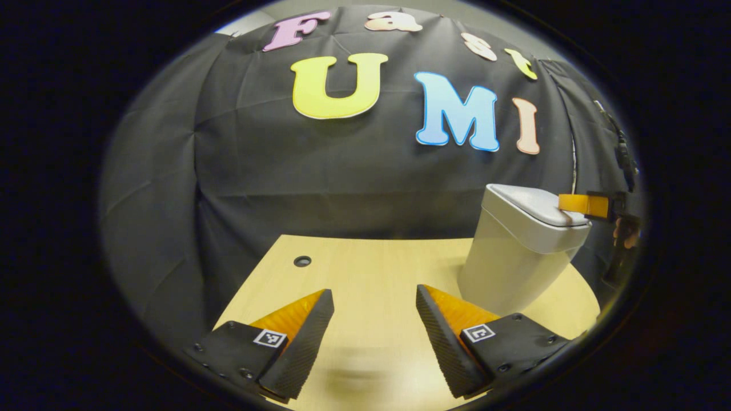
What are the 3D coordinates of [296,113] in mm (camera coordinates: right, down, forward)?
(-261, -406, 555)

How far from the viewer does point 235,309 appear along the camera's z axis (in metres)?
0.316

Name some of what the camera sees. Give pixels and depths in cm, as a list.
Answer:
- table (365, 263): 54.6 cm
- bin (514, 257): 22.8 cm

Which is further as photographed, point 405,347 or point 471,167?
point 471,167

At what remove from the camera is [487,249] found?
319 mm

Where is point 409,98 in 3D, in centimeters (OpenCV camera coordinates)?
(14.7, -44.5, 51.7)

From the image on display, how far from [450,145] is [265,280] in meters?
0.795

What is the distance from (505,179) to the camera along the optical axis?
0.599 metres

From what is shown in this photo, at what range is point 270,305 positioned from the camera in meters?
0.358

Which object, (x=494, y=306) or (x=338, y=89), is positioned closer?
(x=494, y=306)

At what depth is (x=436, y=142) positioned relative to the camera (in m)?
0.574

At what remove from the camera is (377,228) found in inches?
28.08

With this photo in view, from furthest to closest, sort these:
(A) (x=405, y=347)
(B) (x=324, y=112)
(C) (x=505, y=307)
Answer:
(B) (x=324, y=112) > (A) (x=405, y=347) > (C) (x=505, y=307)

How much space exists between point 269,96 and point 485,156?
898 mm

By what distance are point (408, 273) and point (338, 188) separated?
410 millimetres

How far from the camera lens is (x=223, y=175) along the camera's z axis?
0.660m

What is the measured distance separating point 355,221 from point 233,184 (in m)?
0.605

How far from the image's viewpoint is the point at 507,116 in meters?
0.493
